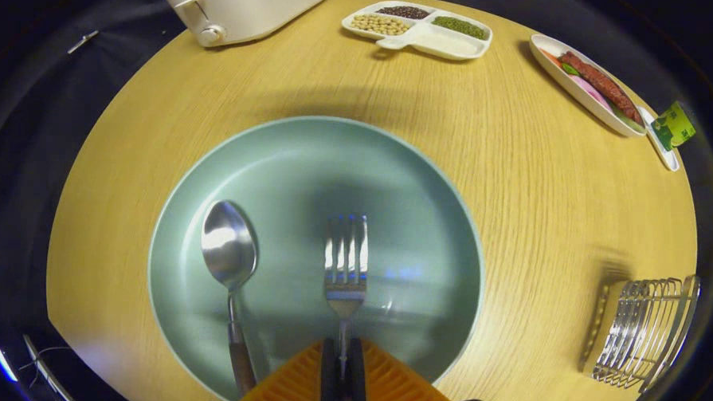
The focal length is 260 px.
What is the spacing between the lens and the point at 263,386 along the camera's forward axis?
0.239 ft

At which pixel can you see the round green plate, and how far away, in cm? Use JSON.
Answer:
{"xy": [307, 159], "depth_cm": 17.2}

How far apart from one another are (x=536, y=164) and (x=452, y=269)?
12.6 cm

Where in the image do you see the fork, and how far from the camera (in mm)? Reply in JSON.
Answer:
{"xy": [346, 264], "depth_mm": 142}

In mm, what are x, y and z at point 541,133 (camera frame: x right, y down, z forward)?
(166, -78, 186)

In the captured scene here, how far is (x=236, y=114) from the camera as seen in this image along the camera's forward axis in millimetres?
208

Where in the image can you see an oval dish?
(590, 84)

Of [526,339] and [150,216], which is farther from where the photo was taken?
[150,216]

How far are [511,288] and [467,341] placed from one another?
5.7 cm

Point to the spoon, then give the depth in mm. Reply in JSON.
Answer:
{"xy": [230, 264], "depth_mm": 145}

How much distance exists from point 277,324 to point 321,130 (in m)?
0.142

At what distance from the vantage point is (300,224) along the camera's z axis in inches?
6.21

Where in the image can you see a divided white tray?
(419,28)

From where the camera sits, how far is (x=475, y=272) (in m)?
0.124

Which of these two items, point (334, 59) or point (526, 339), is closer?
point (526, 339)

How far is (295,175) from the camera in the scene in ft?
0.554

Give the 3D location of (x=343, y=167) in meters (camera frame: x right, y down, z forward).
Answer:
(-0.008, -0.024, 0.168)

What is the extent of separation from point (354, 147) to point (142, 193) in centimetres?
19.8

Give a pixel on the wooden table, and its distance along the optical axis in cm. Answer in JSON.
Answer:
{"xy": [530, 207], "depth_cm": 15.9}

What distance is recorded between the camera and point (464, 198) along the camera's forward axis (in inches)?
6.46

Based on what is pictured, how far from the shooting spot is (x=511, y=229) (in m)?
0.154

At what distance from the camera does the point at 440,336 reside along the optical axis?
12.2cm
